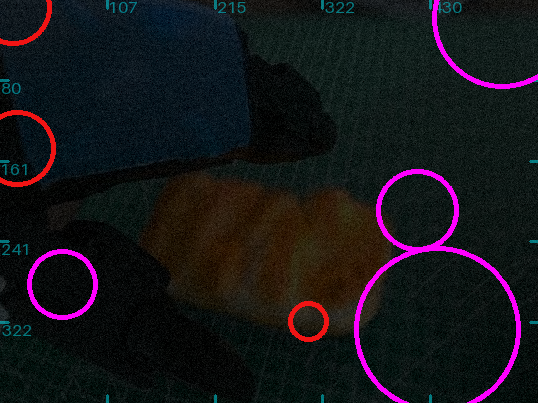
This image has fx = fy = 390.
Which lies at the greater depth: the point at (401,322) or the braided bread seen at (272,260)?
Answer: the point at (401,322)
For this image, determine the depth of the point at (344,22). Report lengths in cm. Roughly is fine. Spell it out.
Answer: thirty-one centimetres
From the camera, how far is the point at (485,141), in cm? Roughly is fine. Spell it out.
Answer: twenty-two centimetres
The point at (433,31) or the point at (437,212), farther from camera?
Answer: the point at (433,31)
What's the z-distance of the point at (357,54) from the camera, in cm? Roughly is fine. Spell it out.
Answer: twenty-nine centimetres
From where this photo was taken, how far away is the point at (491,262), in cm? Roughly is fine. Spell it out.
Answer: eighteen centimetres
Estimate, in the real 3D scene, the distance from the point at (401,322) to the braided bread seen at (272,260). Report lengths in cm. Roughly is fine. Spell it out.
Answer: seven centimetres
